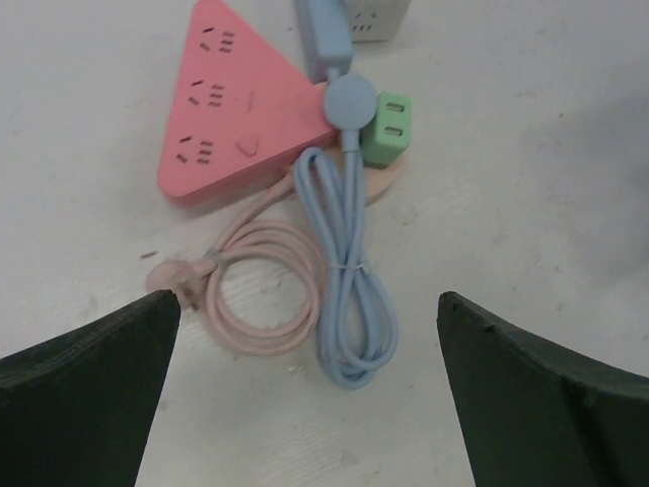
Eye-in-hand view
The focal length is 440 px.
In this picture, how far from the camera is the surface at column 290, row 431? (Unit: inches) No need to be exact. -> 13 inches
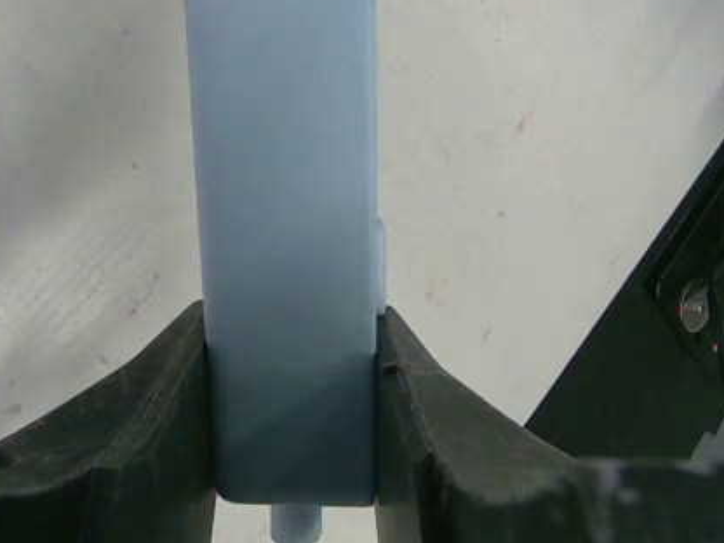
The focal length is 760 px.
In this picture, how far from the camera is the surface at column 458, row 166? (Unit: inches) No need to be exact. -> 14 inches
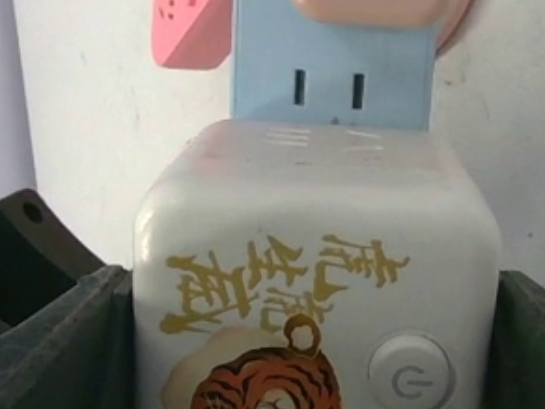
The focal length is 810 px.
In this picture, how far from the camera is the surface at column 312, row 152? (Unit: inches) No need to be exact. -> 5 inches
